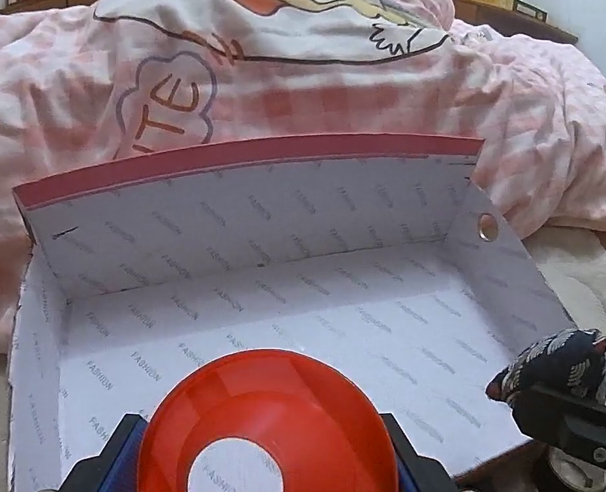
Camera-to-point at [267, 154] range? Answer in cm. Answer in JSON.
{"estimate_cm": 20.4}
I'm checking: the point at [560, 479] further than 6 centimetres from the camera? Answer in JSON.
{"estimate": true}
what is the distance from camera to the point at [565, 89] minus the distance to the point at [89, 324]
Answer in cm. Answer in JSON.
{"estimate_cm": 17.2}
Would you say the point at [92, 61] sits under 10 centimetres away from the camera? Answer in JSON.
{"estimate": false}
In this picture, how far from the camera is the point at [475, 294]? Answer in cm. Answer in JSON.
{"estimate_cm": 26.1}
